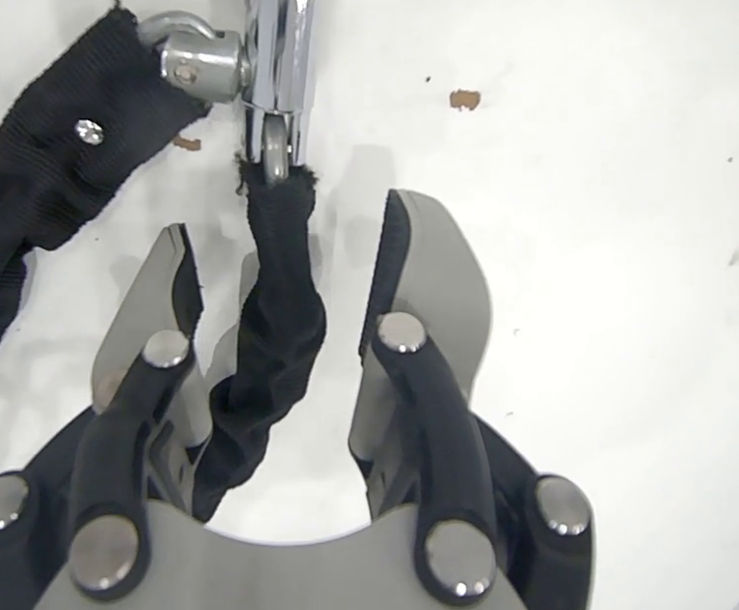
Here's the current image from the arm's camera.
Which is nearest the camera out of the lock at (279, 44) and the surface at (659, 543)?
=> The lock at (279, 44)
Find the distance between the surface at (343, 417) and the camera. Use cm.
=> 19.6 cm
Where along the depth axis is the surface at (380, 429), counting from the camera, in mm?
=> 86 mm
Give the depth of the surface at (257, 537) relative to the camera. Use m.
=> 0.224 m
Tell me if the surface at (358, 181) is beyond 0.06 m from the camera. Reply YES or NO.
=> YES
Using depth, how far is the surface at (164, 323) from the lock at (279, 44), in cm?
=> 6.8 cm
